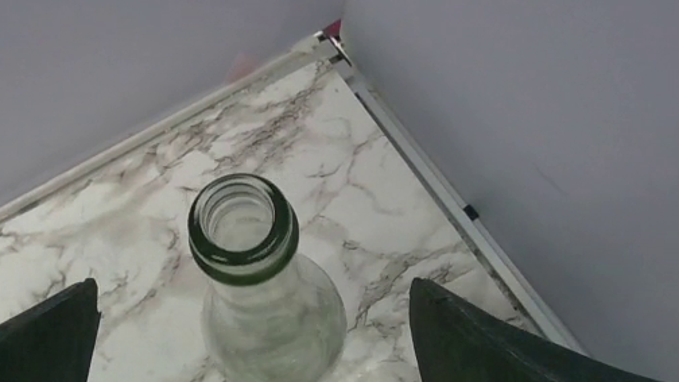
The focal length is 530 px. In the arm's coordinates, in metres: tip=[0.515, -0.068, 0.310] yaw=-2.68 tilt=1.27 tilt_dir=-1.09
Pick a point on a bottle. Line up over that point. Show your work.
Bottle: at (243, 242)
Spot straight below the gripper: (251, 294)
Gap right in the image ~ -0.002 m
Gap up in the image ~ 0.013 m
Image right, in the arm's axes = (cos(yaw), sin(yaw)) = (cos(-2.68), sin(-2.68)) = (-0.895, -0.445)
Image up, in the arm's axes = (-sin(yaw), cos(yaw)) = (0.445, -0.895)
Move = gap right * image right + gap up * image up = -0.002 * (-0.895, -0.445) + 0.013 * (0.445, -0.895) = (0.008, -0.011) m
Target = tip + move = (0.515, -0.068) + (0.008, -0.011) = (0.523, -0.079) m
Length of the move = sqrt(0.008**2 + (-0.011)**2) = 0.014 m
Lined up before moving (within 0.02 m)? 0.014 < 0.02, so yes
